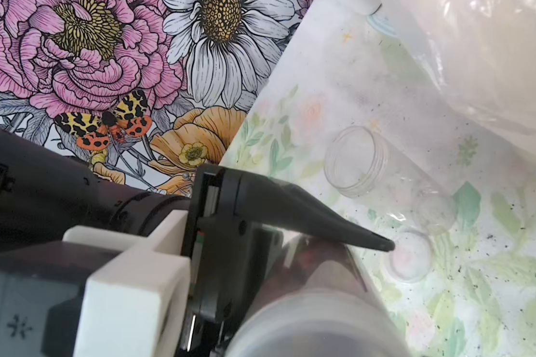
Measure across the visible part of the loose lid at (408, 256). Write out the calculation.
Real span: about 5.0 cm
Opposite edges: (390, 253), (432, 260)
Span in pixels = sqrt((432 - 390)^2 + (260 - 253)^2) = 43 px
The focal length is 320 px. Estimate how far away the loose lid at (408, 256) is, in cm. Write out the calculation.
Distance from the camera = focal length * real span / span in pixels = 320 * 5.0 / 43 = 37.2 cm
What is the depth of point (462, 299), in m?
0.340
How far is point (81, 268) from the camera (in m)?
0.084
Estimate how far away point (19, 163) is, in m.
0.133
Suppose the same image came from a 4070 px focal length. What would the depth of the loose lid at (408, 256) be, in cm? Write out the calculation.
Distance from the camera = focal length * real span / span in pixels = 4070 * 5.0 / 43 = 473.3 cm
